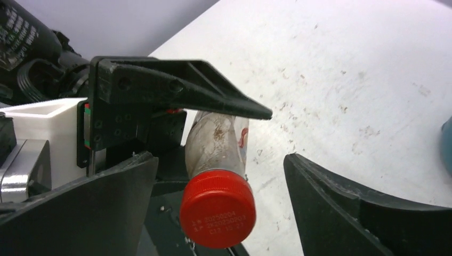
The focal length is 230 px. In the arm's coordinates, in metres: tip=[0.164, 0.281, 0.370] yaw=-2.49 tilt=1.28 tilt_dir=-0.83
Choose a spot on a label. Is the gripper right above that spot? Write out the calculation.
Label: at (19, 34)
Where the gripper would land: (219, 156)
Gap right in the picture ≈ -0.126 m
Gap up in the picture ≈ 0.079 m
Picture right, in the arm's axes = (cos(yaw), sin(yaw)) = (cos(-2.49), sin(-2.49)) = (-0.795, -0.606)
Picture up, in the arm's axes = (-sin(yaw), cos(yaw)) = (0.606, -0.795)
Move = gap right * picture right + gap up * picture up = -0.126 * (-0.795, -0.606) + 0.079 * (0.606, -0.795) = (0.148, 0.014) m
Target = tip + move = (0.164, 0.281) + (0.148, 0.014) = (0.312, 0.295) m
Length of the move = sqrt(0.148^2 + 0.014^2) = 0.149 m
Lined up (within 0.02 m)? 0.149 >= 0.02, so no
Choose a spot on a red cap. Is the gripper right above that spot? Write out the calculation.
Red cap: at (217, 216)
Where the gripper would land: (219, 156)
Gap right in the picture ≈ 0.006 m
Gap up in the picture ≈ -0.037 m
Picture right, in the arm's axes = (cos(yaw), sin(yaw)) = (cos(-2.49), sin(-2.49)) = (-0.795, -0.606)
Picture up, in the arm's axes = (-sin(yaw), cos(yaw)) = (0.606, -0.795)
Move = gap right * picture right + gap up * picture up = 0.006 * (-0.795, -0.606) + (-0.037) * (0.606, -0.795) = (-0.027, 0.026) m
Target = tip + move = (0.164, 0.281) + (-0.027, 0.026) = (0.137, 0.307) m
Length of the move = sqrt((-0.027)^2 + 0.026^2) = 0.037 m
Lined up (within 0.02 m)? 0.037 >= 0.02, so no
